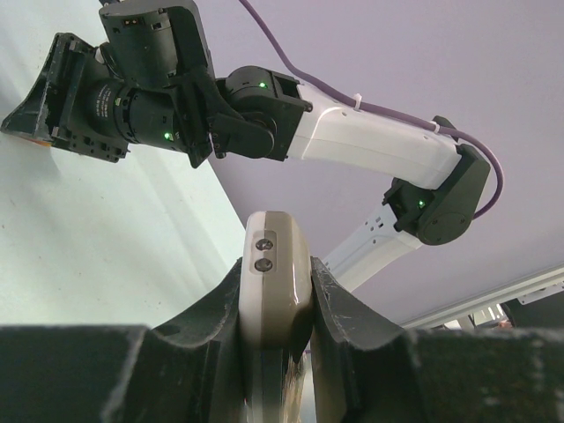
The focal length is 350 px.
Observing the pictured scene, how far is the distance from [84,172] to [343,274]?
0.359 metres

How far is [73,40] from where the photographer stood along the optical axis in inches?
11.93

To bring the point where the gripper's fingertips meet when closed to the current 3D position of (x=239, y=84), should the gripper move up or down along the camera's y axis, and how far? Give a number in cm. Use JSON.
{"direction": "up", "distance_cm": 13.0}

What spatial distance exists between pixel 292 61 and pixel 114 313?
2.126 ft

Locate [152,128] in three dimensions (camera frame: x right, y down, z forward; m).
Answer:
(-0.115, -0.074, 0.296)

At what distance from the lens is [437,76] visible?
0.727 m

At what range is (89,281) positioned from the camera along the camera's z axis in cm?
35.8

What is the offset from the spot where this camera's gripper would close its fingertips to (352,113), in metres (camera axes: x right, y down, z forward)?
(0.065, -0.112, 0.171)

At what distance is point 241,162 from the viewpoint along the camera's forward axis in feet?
2.795

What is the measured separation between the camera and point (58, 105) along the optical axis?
30.9 cm

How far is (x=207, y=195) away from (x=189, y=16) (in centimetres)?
48.3

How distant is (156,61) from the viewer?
255 millimetres

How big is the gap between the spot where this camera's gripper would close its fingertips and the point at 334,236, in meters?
0.708

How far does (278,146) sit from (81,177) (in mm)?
260

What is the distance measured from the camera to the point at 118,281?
394mm

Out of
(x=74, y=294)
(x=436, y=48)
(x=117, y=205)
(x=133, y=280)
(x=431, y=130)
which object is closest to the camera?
(x=74, y=294)

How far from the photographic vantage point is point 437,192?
0.380 meters

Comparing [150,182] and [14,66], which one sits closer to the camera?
[14,66]

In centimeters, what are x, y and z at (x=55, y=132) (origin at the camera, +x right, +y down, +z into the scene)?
(-20.8, -7.4, 30.8)

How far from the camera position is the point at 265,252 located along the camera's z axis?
105mm

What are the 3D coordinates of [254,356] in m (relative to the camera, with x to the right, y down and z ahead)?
(-0.008, 0.038, 0.092)

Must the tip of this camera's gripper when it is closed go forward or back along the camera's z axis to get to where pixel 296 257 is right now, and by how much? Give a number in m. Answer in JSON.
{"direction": "back", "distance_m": 0.045}

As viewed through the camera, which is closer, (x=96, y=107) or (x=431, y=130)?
(x=96, y=107)

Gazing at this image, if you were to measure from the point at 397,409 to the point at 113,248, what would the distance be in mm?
432

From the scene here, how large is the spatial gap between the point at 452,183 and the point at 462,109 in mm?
459

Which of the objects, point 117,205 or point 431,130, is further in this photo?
point 117,205

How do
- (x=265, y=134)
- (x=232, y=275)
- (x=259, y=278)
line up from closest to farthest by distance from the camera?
(x=259, y=278), (x=232, y=275), (x=265, y=134)
